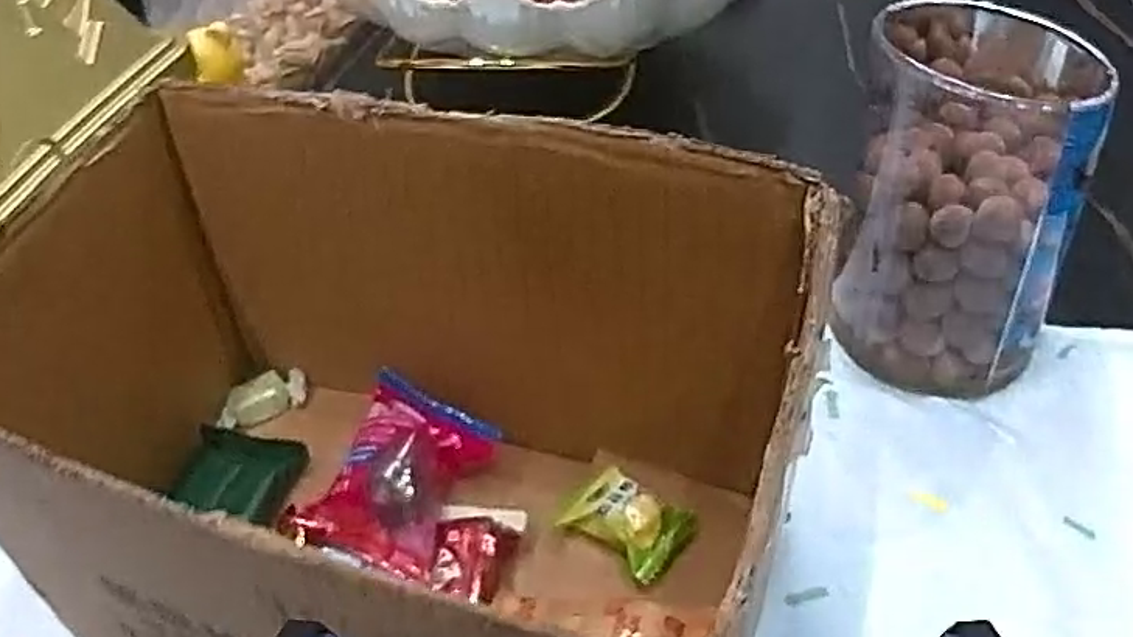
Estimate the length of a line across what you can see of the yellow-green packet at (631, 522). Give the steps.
True size ≈ 4.1 cm
Edges: (584, 486), (676, 557)
Size in pixels = √((676 − 584)² + (557 − 486)²) = 116 px
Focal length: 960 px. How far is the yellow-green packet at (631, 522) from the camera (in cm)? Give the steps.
Distance from the camera = focal length × true size / size in pixels = 960 × 4.1 / 116 = 33.9 cm
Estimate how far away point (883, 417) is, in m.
0.385
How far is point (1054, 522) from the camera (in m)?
0.346
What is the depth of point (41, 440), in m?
0.271
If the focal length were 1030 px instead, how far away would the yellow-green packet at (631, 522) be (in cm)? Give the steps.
Distance from the camera = focal length × true size / size in pixels = 1030 × 4.1 / 116 = 36.4 cm
